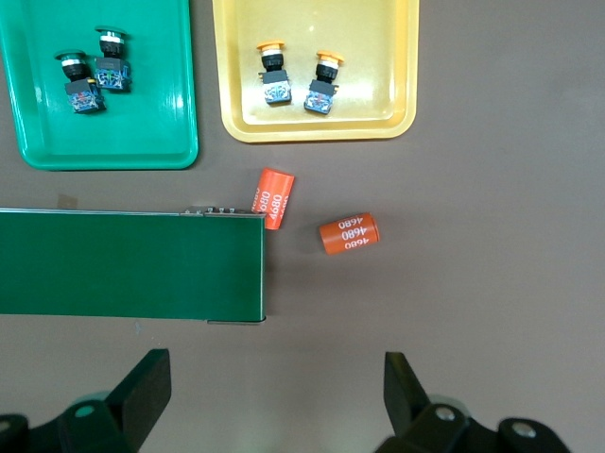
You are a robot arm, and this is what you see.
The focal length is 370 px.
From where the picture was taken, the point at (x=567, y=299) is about 582 mm away.
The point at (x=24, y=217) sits 484 mm from the camera.
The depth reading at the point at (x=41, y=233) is 489 mm.
